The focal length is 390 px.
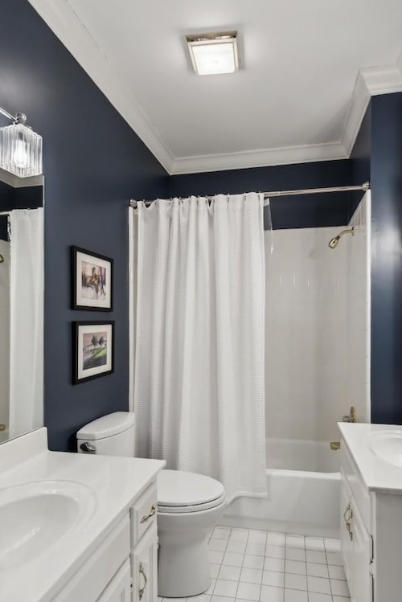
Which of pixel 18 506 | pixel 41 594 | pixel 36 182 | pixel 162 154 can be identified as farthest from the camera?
pixel 162 154

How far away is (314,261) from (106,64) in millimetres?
1950

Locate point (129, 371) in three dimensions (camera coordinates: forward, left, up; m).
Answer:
(2.42, 0.44, -0.44)

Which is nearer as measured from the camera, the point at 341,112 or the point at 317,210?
the point at 341,112

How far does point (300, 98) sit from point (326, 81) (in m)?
0.19

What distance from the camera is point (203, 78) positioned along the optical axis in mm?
2125

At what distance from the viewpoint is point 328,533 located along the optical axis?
2.21 m

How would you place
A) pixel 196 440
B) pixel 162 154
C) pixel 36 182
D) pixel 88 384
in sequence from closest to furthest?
pixel 36 182, pixel 88 384, pixel 196 440, pixel 162 154

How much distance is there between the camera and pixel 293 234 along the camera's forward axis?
3.12 m

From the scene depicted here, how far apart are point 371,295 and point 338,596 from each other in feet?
4.83

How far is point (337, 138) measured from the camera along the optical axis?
280 centimetres

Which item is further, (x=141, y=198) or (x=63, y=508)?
(x=141, y=198)

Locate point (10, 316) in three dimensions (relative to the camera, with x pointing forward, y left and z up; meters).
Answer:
(1.41, 0.67, -0.06)

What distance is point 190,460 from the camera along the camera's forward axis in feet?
7.65

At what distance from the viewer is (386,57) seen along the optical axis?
1.95m

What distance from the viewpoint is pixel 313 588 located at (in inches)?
71.2

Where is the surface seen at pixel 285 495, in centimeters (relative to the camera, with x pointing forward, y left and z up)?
(226, -50, -115)

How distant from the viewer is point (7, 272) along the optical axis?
1402 millimetres

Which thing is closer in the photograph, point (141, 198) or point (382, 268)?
point (382, 268)

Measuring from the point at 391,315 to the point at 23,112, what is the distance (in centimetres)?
195

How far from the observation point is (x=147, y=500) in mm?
1317

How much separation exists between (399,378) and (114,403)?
5.15ft

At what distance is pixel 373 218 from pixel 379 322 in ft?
1.90
